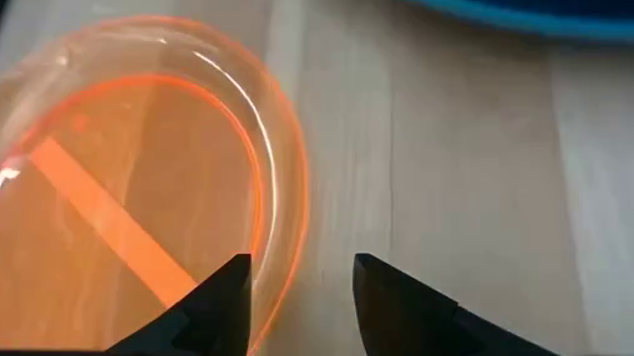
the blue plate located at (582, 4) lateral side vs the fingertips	Right
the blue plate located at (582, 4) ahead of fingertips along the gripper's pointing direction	2.8 cm
